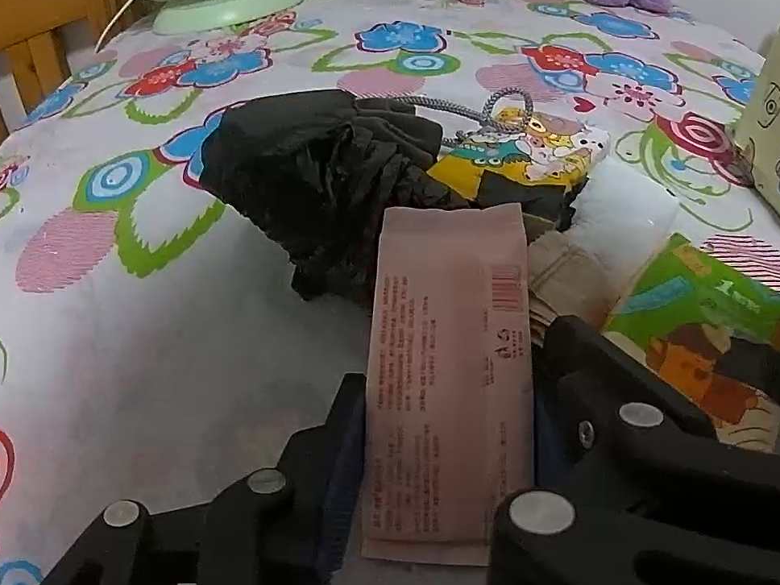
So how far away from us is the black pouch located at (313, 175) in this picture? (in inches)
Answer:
5.1 in.
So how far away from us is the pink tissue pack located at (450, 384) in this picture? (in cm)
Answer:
10.9 cm.
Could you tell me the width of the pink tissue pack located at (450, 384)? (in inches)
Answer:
1.5 in.
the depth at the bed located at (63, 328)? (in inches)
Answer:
5.4 in.
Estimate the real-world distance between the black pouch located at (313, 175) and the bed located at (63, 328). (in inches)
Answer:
4.4 in.
